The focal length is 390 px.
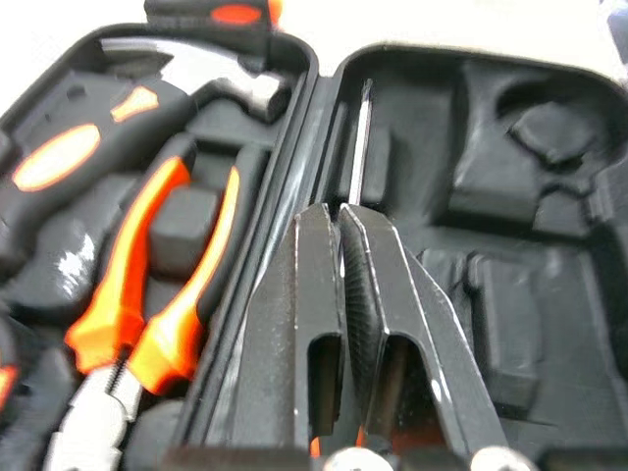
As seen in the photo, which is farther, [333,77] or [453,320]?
[333,77]

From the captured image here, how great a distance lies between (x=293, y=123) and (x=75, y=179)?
0.309ft

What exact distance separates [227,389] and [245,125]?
127mm

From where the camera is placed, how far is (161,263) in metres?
0.144

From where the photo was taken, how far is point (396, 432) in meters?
0.062

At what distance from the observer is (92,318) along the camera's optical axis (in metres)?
0.123

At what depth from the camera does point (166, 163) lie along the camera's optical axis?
0.523 ft

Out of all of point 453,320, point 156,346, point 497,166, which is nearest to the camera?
point 453,320

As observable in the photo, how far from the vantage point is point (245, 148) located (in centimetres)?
17.0

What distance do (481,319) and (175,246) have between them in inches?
4.35

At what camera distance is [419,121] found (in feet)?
0.624

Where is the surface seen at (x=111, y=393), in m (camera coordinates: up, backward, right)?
(-0.049, -0.117, -0.063)

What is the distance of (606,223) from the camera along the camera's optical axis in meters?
0.143

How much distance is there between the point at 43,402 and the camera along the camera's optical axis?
0.116 m

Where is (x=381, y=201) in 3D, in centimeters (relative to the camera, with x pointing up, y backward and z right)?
(1.3, -15.6, 2.6)

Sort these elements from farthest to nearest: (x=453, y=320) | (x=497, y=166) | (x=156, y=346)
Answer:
(x=497, y=166)
(x=156, y=346)
(x=453, y=320)

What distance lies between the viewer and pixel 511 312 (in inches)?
4.90

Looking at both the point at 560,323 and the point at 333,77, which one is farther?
the point at 333,77

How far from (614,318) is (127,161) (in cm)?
19.8

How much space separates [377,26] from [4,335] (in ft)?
0.923

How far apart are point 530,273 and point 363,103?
11.2 cm

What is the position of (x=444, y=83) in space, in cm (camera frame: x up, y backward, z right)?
(7.6, -19.4, 6.5)
